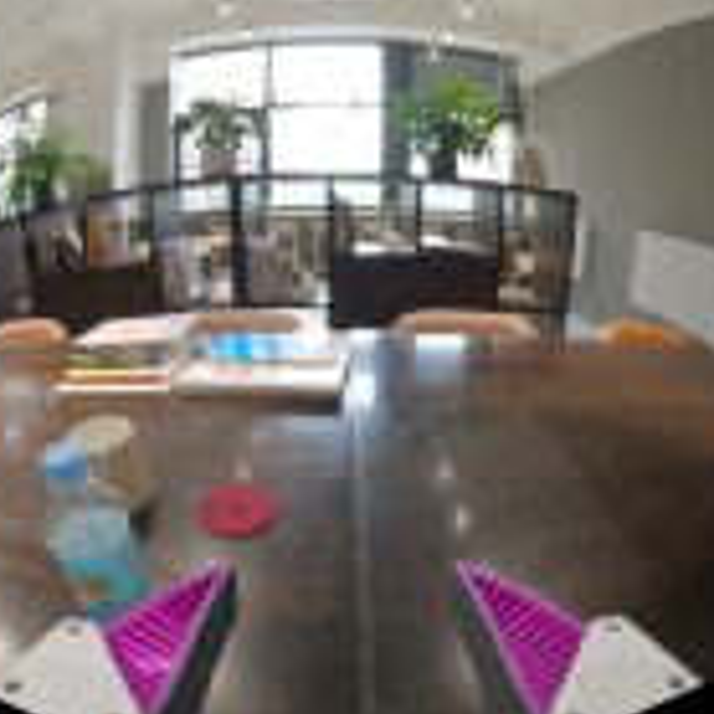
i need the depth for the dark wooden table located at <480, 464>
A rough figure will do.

About 21 inches

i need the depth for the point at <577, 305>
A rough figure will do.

About 187 inches

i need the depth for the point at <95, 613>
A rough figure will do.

About 10 inches

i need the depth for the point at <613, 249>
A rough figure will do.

About 156 inches

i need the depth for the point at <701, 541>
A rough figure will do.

About 14 inches

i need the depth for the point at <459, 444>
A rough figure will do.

About 23 inches

